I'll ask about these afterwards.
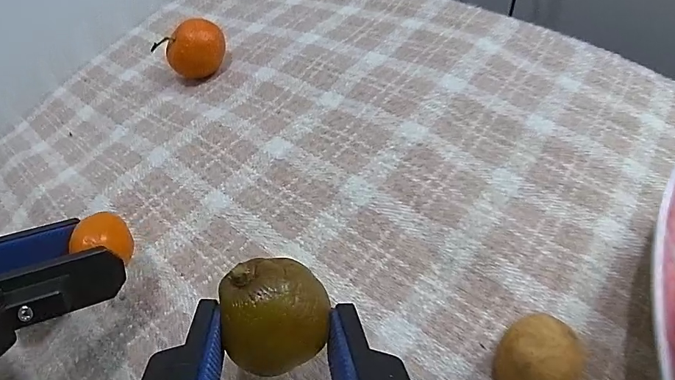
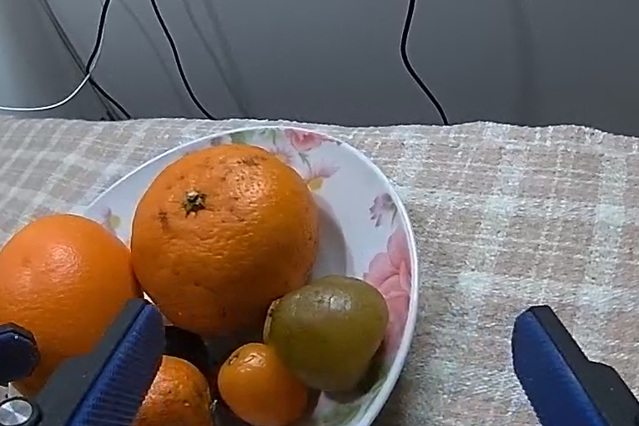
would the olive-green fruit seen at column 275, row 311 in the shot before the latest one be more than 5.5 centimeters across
no
